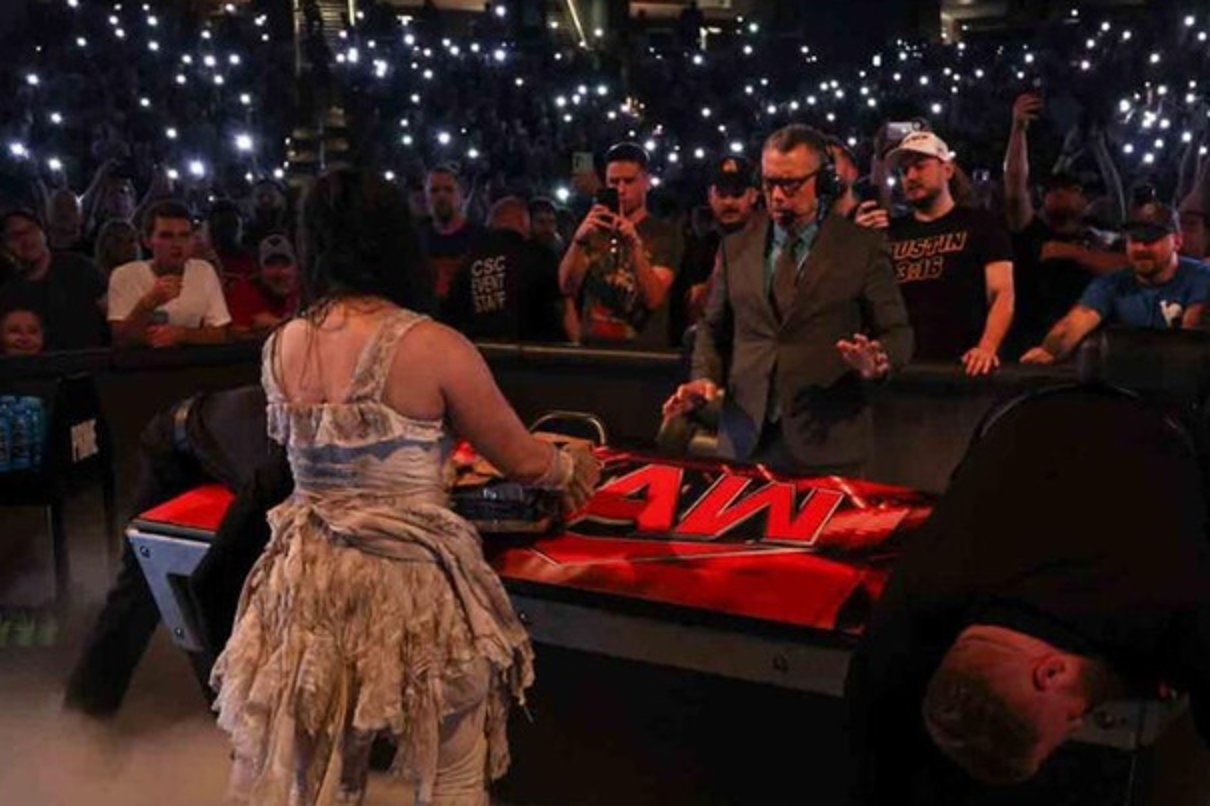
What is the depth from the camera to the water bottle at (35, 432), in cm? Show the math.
Edges: (32, 396), (34, 468)
Physical size across the line of sight ~ 29.3 cm
Apparent size = sqrt((34 - 32)**2 + (468 - 396)**2) = 72 px
Focal length ~ 1150 px
Distance = focal length * physical size / apparent size = 1150 * 29.3 / 72 = 468.0 cm
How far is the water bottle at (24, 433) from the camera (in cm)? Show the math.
Edges: (25, 396), (25, 470)
Physical size across the line of sight ~ 29.1 cm
Apparent size = 470 - 396 = 74 px
Distance = focal length * physical size / apparent size = 1150 * 29.1 / 74 = 452.2 cm
